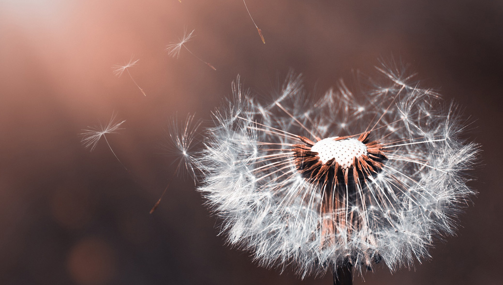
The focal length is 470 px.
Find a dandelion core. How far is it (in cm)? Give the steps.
Pixel: (338, 159)
Edges: (295, 161), (385, 157)
Apparent span = sqrt((385 - 295)^2 + (161 - 157)^2) = 90 px
Real span: about 1.3 cm
Depth = focal length * real span / apparent span = 470 * 1.3 / 90 = 6.8 cm
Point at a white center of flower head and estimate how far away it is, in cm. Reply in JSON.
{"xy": [339, 150], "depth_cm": 6.9}
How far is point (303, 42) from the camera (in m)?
0.101
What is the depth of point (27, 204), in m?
0.087
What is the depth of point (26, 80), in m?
0.088
